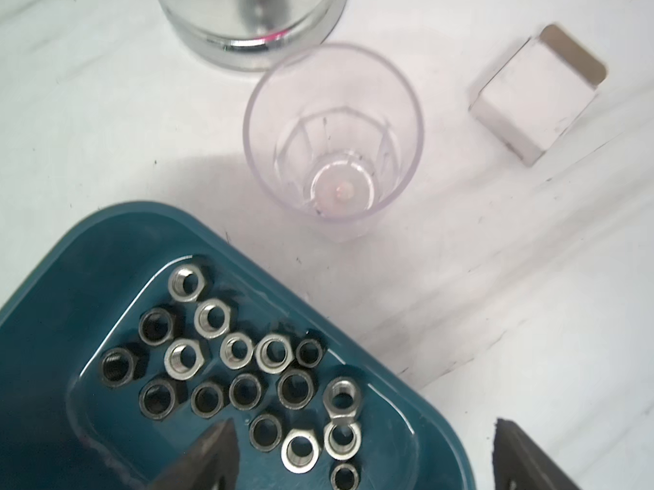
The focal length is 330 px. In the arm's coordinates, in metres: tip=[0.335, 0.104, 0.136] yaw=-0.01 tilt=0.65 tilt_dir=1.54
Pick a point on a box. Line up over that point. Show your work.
Box: pixel (13, 324)
Spot straight below the gripper: (368, 373)
Offset right in the image ≈ -0.184 m
Offset up in the image ≈ 0.027 m
Image right, in the arm's axes = (cos(yaw), sin(yaw)) = (cos(-0.01), sin(-0.01)) = (1.000, -0.010)
Image up, in the arm's axes = (-sin(yaw), cos(yaw)) = (0.010, 1.000)
Move = offset right * image right + offset up * image up = -0.184 * (1.000, -0.010) + 0.027 * (0.010, 1.000) = (-0.184, 0.029) m
Target = tip + move = (0.335, 0.104) + (-0.184, 0.029) = (0.151, 0.133) m
Distance to move = sqrt((-0.184)^2 + 0.029^2) = 0.186 m
Lined up before the move (within 0.02 m)? 0.186 >= 0.02, so no
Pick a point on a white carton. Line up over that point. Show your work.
White carton: pixel (536, 98)
Spot straight below the gripper: (368, 373)
Offset right in the image ≈ 0.114 m
Offset up in the image ≈ 0.174 m
Image right, in the arm's axes = (cos(yaw), sin(yaw)) = (cos(-0.01), sin(-0.01)) = (1.000, -0.010)
Image up, in the arm's axes = (-sin(yaw), cos(yaw)) = (0.010, 1.000)
Move = offset right * image right + offset up * image up = 0.114 * (1.000, -0.010) + 0.174 * (0.010, 1.000) = (0.116, 0.173) m
Target = tip + move = (0.335, 0.104) + (0.116, 0.173) = (0.451, 0.277) m
Distance to move = sqrt(0.116^2 + 0.173^2) = 0.208 m
Lined up before the move (within 0.02 m)? 0.208 >= 0.02, so no
